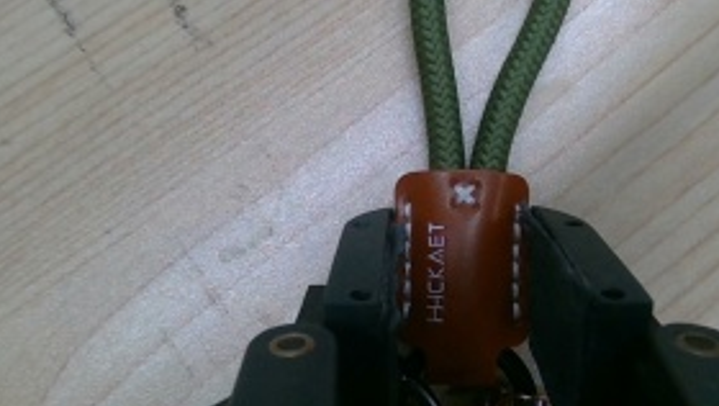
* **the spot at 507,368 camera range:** 3.5 in
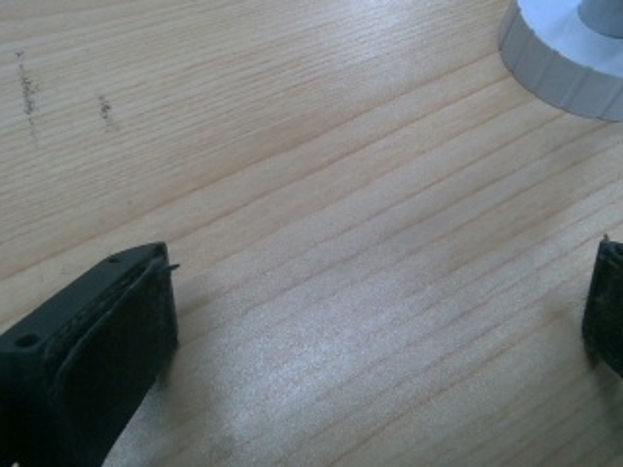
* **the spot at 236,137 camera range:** 4.8 in
